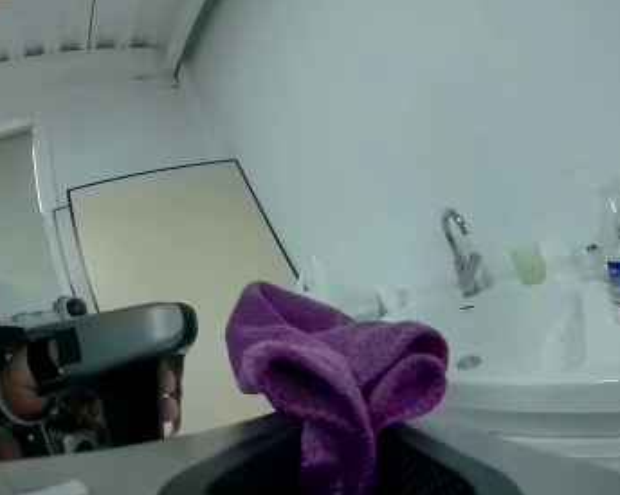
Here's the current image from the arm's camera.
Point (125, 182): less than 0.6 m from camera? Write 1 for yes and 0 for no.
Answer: 0
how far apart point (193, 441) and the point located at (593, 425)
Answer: about 0.474 m
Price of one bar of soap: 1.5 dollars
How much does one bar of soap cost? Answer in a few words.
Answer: 1.5 dollars
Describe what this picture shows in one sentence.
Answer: A gripper holds up a crumpled cloth in a white-walled room, with a sink and a curved faucet on the right and a hand on a dark device at the left.
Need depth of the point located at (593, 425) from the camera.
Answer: about 0.200 m
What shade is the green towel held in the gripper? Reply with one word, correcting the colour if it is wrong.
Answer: Purple
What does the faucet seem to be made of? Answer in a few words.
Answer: Shiny, chrome-like metal
